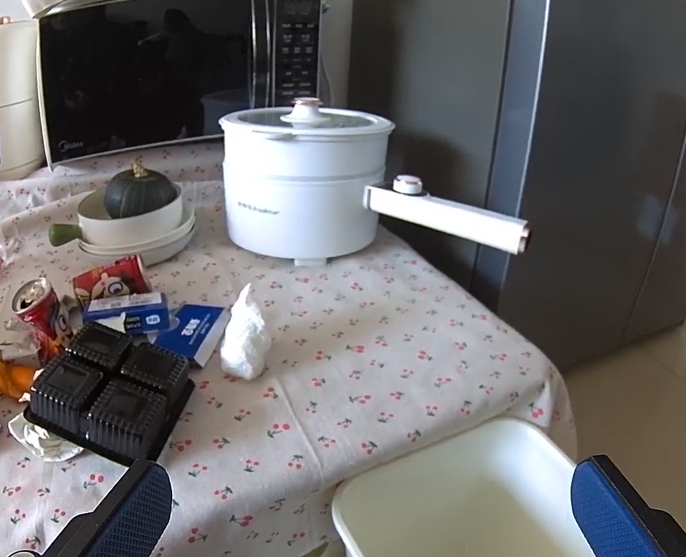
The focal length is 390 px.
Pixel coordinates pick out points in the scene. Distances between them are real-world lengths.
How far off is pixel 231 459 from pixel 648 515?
300mm

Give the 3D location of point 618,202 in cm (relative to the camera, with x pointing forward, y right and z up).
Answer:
(68.9, 46.0, 13.6)

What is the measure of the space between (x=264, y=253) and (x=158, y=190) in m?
0.172

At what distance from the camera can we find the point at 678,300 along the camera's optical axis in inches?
38.47

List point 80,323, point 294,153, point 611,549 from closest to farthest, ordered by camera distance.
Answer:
point 611,549 → point 80,323 → point 294,153

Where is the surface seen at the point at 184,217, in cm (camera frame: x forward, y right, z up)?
(62.9, -22.1, 8.8)

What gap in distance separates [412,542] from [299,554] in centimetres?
16.7

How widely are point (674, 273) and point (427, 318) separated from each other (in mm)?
785

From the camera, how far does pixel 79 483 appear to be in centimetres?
29.1

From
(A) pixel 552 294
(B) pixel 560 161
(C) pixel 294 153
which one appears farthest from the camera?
(A) pixel 552 294

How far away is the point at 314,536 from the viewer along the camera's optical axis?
37.0cm

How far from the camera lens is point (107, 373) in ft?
1.088

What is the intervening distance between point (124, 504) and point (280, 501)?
249mm

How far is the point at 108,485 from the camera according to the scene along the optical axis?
11.55 inches

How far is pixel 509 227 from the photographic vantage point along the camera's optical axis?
50.8 cm

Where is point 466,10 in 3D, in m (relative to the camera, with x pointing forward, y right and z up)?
(0.607, 0.176, 0.406)

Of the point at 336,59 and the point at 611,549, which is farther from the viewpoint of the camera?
the point at 336,59

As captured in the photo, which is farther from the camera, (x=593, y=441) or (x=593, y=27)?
(x=593, y=441)

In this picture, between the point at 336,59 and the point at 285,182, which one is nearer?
the point at 285,182

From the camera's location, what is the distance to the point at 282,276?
0.582 metres

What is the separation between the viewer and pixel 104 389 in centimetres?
30.8

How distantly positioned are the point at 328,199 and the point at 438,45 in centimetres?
34.7

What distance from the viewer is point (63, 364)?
0.313 meters
